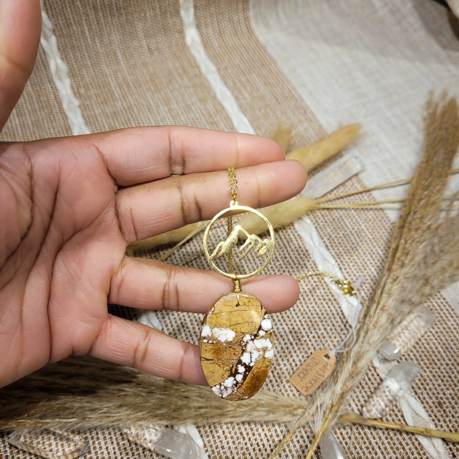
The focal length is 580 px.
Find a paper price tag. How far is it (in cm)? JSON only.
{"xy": [314, 371], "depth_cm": 23.9}
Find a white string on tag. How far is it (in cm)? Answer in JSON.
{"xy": [352, 322], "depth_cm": 24.6}
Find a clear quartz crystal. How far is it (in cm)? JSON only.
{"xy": [390, 388], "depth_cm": 23.2}
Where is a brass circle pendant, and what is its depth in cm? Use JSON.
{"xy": [243, 248], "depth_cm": 23.0}
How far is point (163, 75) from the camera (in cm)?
30.4
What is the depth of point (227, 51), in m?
0.311
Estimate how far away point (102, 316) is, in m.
0.219
